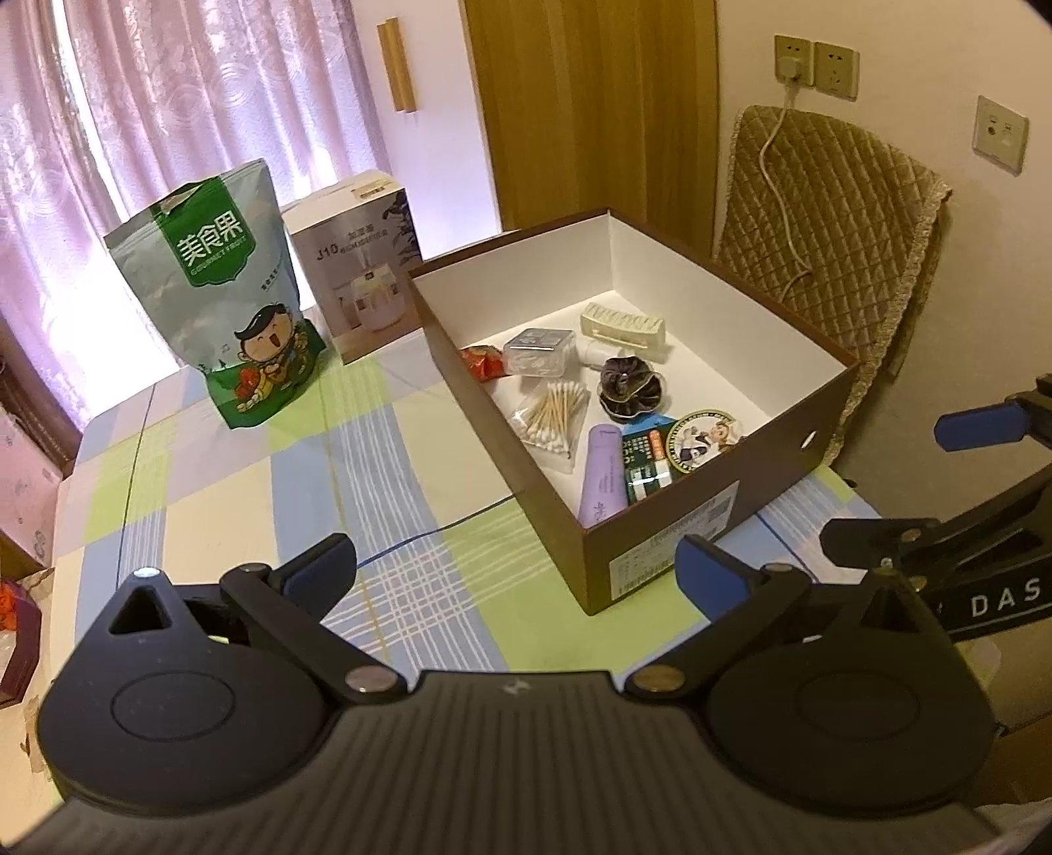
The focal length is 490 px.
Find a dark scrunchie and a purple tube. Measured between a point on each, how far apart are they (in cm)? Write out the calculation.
Dark scrunchie: pixel (628, 388), depth ≈ 40.8 cm
Purple tube: pixel (600, 473), depth ≈ 36.6 cm
Difference across the image ≈ 7.5 cm
Depth difference = 40.8 - 36.6 = 4.2 cm
Straight-line distance = √(difference across the image² + depth difference²) = √(7.5² + 4.2²) = 8.6 cm
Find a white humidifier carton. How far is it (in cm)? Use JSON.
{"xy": [359, 263], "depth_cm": 48.4}
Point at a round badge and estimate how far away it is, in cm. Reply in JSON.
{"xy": [701, 431], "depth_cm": 37.9}
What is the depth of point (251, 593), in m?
0.08
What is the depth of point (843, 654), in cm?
5.6
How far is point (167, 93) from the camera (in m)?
0.84
